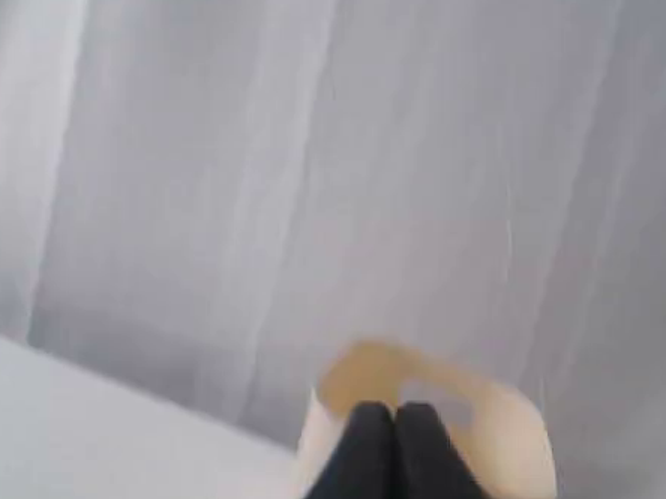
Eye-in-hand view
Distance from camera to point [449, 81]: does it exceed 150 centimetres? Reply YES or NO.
NO
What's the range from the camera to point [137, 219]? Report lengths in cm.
83.6
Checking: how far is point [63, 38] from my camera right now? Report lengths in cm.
83.4
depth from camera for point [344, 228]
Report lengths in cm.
78.8
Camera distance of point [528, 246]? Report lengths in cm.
74.7
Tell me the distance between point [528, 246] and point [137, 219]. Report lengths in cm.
42.7
